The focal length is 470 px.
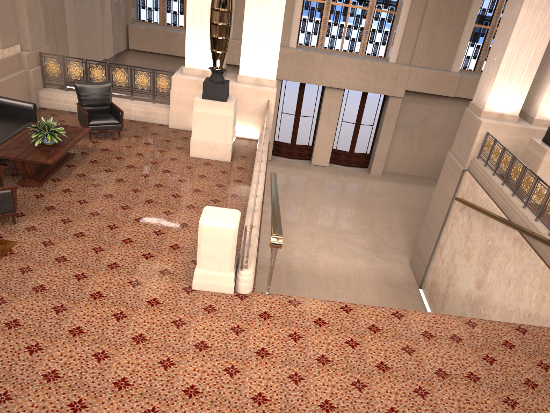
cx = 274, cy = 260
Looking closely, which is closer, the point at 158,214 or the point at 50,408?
the point at 50,408

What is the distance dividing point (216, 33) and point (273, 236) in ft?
14.0

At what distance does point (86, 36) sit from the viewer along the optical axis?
1183 cm

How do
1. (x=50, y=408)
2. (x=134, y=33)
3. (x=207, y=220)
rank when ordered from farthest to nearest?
(x=134, y=33)
(x=207, y=220)
(x=50, y=408)

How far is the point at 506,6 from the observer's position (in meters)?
8.75

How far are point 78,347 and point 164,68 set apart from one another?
1353 cm

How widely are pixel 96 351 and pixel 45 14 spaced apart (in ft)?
27.2

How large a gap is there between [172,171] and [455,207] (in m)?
5.82

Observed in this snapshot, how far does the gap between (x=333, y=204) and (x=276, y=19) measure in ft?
22.0

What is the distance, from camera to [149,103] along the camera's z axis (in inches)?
367

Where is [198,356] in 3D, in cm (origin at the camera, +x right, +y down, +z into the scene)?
(-69, 85, 424)

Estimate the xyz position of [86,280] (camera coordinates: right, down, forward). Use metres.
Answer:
(-1.96, 0.21, 4.92)

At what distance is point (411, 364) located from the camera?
14.8ft

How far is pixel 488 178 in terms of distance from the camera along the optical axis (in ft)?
28.3

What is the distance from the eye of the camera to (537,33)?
8.41m

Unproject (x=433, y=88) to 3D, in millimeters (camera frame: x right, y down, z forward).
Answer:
(5044, -5474, 15040)

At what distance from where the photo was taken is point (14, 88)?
8370 millimetres

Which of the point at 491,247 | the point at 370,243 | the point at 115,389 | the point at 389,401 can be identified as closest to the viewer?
the point at 115,389

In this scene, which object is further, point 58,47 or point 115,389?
point 58,47

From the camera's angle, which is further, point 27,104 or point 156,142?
point 156,142

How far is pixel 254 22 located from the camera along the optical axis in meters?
8.42

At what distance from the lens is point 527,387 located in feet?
14.7

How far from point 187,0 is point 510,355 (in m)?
7.58
